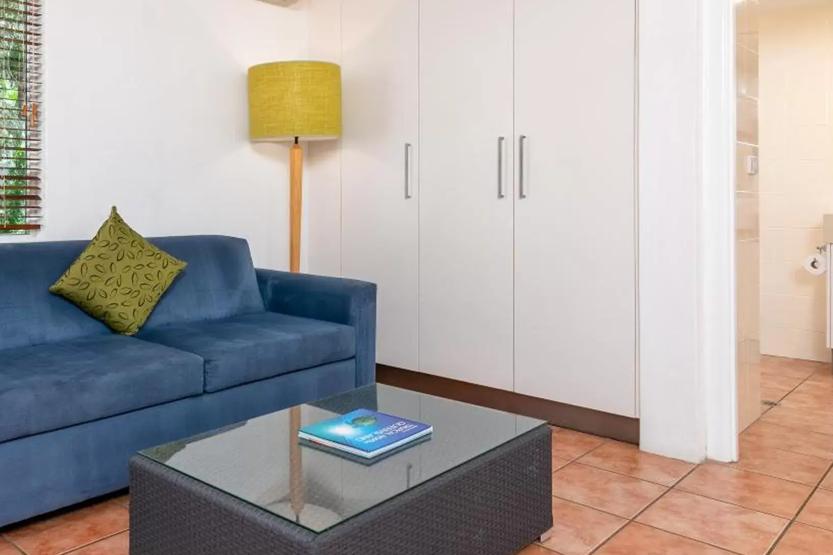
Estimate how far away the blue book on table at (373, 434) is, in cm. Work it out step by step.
Edges: (298, 436), (432, 429)
Actual size ≈ 36.2 cm
Size in the image = √((432 - 298)² + (436 - 429)²) = 134 px
Focal length ≈ 760 px
Distance from the camera = focal length × actual size / size in the image = 760 × 36.2 / 134 = 205.3 cm
